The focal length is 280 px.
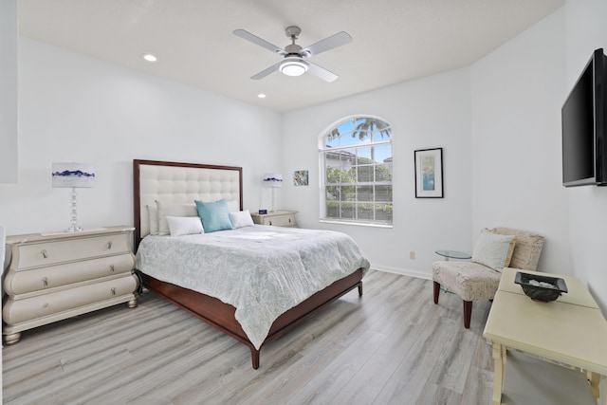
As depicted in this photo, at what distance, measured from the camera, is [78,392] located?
183 cm

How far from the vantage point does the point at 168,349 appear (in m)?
2.30

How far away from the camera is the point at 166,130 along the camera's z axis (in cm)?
384

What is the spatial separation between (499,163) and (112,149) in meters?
4.53

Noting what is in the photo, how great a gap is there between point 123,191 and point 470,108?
4476mm

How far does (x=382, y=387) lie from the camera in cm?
185

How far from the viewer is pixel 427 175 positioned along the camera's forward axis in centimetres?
390

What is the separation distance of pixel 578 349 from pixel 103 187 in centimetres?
418

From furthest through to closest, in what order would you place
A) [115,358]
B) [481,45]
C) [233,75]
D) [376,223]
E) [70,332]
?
1. [376,223]
2. [233,75]
3. [481,45]
4. [70,332]
5. [115,358]

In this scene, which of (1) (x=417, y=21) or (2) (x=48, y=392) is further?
(1) (x=417, y=21)

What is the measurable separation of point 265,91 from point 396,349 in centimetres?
384

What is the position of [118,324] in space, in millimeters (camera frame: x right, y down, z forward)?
(-1800, 1187, 2711)

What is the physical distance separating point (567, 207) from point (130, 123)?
4777mm

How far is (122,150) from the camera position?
3.44 m

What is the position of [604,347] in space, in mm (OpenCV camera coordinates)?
(1269, 611, 1177)

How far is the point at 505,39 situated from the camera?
295 cm

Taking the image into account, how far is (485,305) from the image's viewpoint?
3.02 meters

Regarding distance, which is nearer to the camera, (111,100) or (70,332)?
(70,332)

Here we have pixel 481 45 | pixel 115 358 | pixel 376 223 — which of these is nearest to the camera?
pixel 115 358

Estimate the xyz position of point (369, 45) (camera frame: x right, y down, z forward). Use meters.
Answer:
(0.71, -1.69, 2.99)

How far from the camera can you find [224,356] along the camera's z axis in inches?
87.0

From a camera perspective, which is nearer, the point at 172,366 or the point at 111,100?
the point at 172,366

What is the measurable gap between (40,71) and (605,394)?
15.7ft
